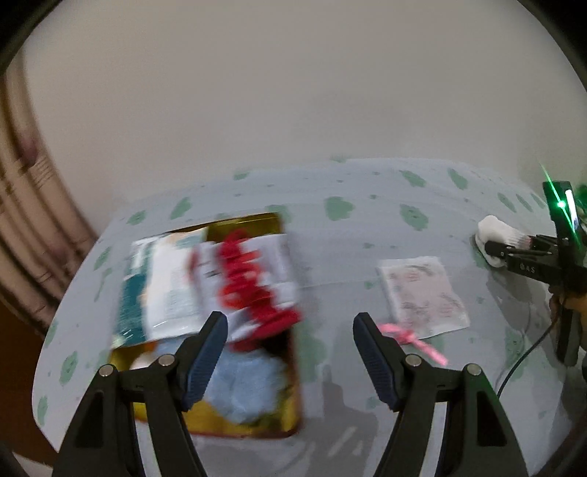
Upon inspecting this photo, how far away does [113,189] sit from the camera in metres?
0.467

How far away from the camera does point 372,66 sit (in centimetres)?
28.7

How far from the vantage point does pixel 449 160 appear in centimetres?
40.5

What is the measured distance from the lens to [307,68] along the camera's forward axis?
11.89 inches

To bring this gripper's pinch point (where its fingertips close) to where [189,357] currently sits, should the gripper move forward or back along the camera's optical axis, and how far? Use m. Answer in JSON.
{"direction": "back", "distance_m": 0.057}

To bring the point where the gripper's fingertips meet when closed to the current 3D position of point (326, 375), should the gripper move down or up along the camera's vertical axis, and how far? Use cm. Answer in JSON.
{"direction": "down", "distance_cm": 7.5}

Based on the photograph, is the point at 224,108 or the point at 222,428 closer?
the point at 222,428

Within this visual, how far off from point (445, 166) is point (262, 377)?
536 millimetres

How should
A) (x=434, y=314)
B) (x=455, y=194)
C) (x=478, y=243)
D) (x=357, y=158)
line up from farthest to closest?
(x=357, y=158), (x=455, y=194), (x=478, y=243), (x=434, y=314)

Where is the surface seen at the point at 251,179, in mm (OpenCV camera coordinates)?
(-75, -146, 432)

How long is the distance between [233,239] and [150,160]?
0.403 meters

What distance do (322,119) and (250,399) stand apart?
0.444 meters

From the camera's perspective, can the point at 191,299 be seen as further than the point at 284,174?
No

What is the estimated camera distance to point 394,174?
388mm

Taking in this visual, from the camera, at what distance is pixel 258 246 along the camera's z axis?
195mm

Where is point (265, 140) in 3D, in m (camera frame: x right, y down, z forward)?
(-0.048, -0.224, 0.410)

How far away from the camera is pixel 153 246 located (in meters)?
0.205

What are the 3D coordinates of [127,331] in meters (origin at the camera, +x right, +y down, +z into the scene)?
(-0.131, 0.064, 0.140)

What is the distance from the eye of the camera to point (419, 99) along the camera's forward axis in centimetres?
32.1

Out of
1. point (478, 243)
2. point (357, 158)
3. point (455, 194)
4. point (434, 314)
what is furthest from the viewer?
point (357, 158)

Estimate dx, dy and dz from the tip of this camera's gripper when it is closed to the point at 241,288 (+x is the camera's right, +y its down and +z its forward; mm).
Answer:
(-36, -7, 36)

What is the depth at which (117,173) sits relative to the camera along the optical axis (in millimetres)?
433

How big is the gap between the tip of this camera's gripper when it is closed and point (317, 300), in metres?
0.109

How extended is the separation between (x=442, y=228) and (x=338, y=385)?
26.4cm

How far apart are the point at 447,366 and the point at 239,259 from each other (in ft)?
0.719

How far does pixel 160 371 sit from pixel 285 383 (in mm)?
116

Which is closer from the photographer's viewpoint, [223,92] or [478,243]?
[478,243]
